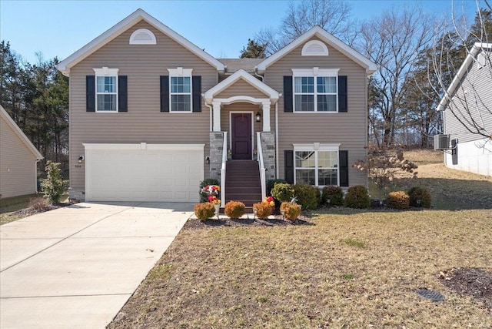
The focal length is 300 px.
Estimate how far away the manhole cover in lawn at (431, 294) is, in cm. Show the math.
Opposite edges: (416, 290), (444, 299)
Real size ≈ 37.4 cm
Size in pixels = √((444 − 416)² + (299 − 290)²) = 29 px
Depth = focal length × real size / size in pixels = 300 × 37.4 / 29 = 386.9 cm
